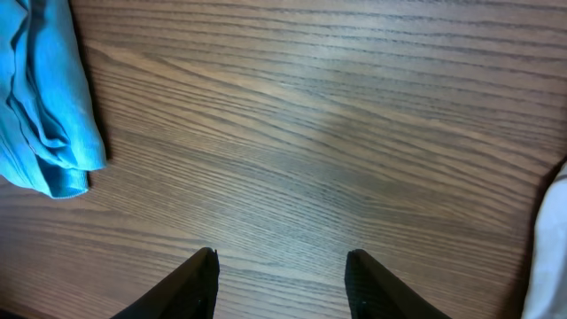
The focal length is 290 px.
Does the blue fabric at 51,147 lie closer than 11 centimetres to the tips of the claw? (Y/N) N
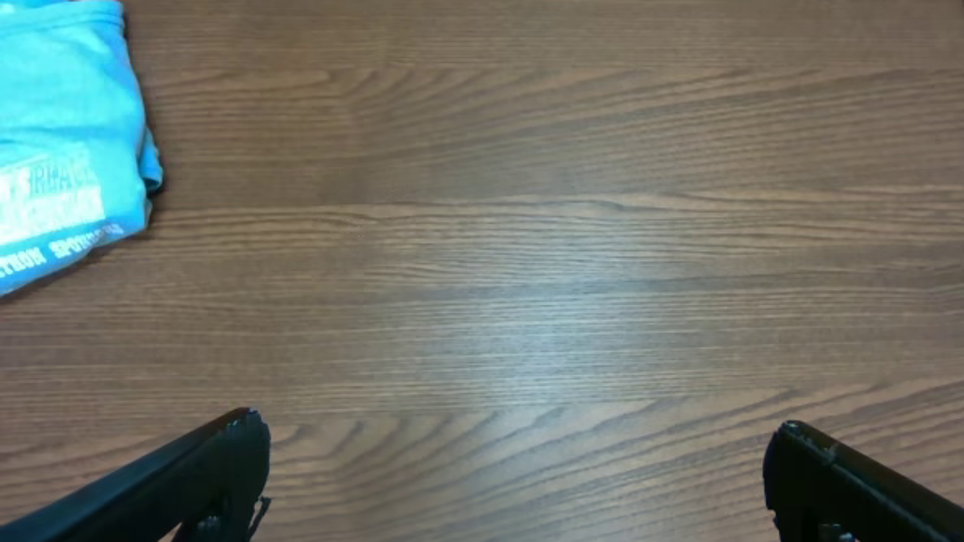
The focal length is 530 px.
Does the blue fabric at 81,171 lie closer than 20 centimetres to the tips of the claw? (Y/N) N
